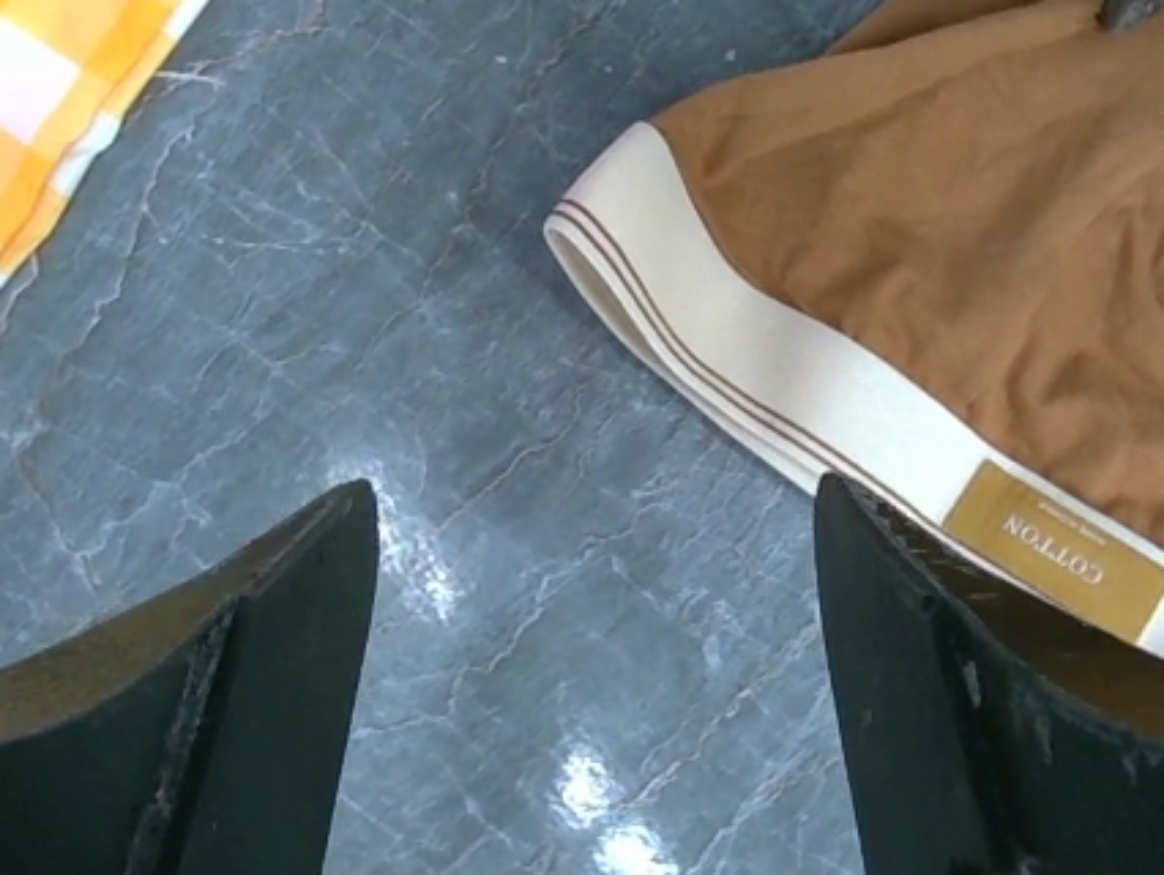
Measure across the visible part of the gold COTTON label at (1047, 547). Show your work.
Actual size: about 5.8 cm
Endpoints: (961, 495), (1155, 613)
Size in pixels = sqrt((1155 - 961)^2 + (613 - 495)^2) = 227 px
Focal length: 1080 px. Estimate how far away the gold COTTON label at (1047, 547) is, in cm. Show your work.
Depth = focal length * actual size / size in pixels = 1080 * 5.8 / 227 = 27.6 cm
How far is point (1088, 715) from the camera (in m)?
0.070
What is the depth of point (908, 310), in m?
0.287
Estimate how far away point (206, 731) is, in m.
0.086
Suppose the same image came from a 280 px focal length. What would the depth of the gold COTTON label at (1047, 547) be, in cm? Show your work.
Depth = focal length * actual size / size in pixels = 280 * 5.8 / 227 = 7.2 cm
